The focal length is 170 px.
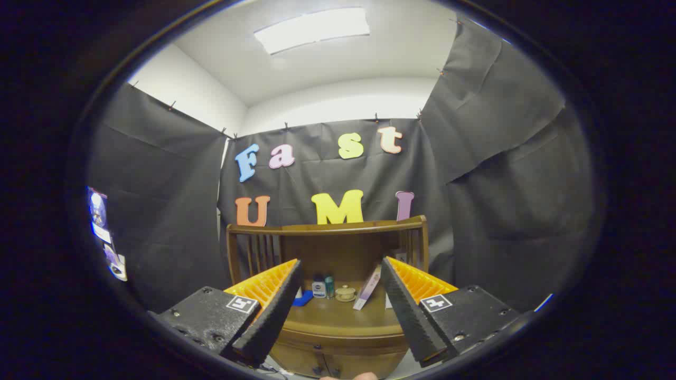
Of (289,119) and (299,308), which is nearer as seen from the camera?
(299,308)

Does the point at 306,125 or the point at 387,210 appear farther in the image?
the point at 306,125

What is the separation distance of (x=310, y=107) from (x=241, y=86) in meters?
1.626

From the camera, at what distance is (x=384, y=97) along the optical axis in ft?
6.856

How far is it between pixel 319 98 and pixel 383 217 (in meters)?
2.259

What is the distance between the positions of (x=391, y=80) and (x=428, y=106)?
156.7cm

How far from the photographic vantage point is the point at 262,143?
159.0 centimetres

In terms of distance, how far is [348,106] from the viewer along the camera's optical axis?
2113 mm

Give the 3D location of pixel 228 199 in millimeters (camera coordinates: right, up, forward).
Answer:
(-1051, -72, 1314)

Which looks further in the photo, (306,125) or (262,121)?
(262,121)

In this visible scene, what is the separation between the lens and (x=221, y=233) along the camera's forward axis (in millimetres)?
1146

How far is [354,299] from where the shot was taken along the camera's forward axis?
0.632 meters

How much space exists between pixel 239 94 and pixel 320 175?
9.272 ft

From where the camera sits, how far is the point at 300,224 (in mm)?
1301

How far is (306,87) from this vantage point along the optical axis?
8.204ft

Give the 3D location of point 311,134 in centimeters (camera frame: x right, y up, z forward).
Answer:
(-31.3, 66.9, 161.4)

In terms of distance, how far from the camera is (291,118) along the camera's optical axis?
219.1 centimetres

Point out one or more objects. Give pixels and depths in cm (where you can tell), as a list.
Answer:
- wooden cabinet (338, 337)
- small white bottle (317, 288): 69.1 cm
- leaning flat box (368, 289): 54.8 cm
- small lidded cup (346, 293): 63.3 cm
